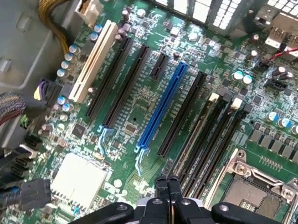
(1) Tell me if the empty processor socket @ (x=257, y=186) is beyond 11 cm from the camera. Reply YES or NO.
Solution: YES
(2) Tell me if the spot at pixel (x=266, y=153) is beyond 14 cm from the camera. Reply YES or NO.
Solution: YES
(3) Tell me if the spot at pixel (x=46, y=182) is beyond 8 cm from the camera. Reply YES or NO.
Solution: YES
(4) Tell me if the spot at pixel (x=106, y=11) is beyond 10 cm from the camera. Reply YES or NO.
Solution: YES
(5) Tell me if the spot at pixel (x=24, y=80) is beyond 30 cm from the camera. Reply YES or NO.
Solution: NO
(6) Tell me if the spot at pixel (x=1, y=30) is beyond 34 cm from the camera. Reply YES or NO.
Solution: NO
